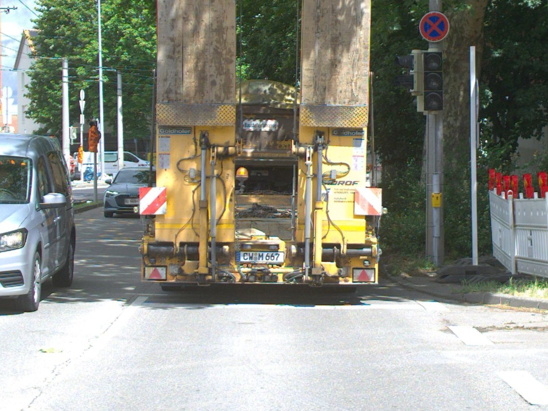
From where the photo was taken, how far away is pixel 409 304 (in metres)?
15.7

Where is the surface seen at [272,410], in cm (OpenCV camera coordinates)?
(-1, 127, 916)

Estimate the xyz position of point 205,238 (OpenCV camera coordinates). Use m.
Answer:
(-0.71, 0.33, 15.10)

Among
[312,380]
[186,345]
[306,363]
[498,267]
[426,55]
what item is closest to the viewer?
[312,380]

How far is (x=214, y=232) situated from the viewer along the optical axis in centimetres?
1508

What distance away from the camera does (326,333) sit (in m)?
13.1

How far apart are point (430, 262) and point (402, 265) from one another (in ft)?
1.36

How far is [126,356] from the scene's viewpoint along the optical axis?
37.7 feet

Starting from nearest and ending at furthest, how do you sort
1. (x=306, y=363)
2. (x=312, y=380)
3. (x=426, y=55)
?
1. (x=312, y=380)
2. (x=306, y=363)
3. (x=426, y=55)

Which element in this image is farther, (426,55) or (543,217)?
(426,55)

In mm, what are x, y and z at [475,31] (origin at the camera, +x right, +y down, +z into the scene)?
(3246, -2791, 23612)

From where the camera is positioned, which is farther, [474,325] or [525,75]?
[525,75]

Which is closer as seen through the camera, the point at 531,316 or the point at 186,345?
the point at 186,345

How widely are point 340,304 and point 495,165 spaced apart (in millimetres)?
6940

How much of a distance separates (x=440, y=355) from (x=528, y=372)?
0.98m

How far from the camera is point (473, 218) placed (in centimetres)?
2147

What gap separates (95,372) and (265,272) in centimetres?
497

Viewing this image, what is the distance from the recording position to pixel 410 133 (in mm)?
27103

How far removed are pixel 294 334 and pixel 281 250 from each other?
7.96 feet

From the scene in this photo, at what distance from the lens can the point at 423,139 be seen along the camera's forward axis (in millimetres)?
27822

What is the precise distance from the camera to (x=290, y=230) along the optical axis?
623 inches

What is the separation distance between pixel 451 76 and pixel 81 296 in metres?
6.53

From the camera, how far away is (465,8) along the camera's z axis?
21.0m
